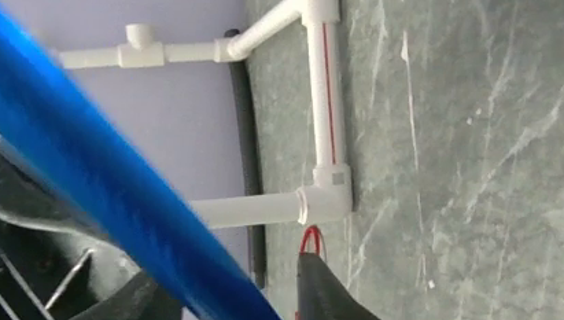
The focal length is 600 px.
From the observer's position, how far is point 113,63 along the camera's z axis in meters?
0.840

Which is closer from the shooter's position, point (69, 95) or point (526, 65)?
point (69, 95)

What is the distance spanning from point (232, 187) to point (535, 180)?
647 mm

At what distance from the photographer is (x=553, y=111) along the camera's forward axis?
0.287 m

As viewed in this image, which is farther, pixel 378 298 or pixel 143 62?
pixel 143 62

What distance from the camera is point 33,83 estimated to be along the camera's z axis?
0.274 ft

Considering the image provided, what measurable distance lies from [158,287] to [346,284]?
1.570ft

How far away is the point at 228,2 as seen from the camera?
932 mm

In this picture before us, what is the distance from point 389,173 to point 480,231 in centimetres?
12.1

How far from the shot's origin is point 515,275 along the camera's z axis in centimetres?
32.2

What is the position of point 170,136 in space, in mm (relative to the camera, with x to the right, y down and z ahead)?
(-168, -34, 895)

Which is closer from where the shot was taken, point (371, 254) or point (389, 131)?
point (389, 131)

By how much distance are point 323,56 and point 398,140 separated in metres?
0.121

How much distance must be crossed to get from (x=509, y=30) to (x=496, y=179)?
0.263 feet

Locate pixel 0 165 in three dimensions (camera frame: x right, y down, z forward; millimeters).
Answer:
(-120, 2, 249)

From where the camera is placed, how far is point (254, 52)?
33.69 inches

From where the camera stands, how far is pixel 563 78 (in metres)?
0.281

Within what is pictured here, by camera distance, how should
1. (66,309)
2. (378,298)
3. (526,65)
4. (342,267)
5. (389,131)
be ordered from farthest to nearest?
(342,267)
(378,298)
(389,131)
(526,65)
(66,309)

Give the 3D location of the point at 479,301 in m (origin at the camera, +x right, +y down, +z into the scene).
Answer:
(0.118, 0.085, 0.356)

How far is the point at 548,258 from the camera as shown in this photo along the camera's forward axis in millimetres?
298

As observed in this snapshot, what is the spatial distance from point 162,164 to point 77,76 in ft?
0.580

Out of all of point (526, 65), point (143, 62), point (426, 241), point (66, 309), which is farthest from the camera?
point (143, 62)

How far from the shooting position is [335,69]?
1.731 feet
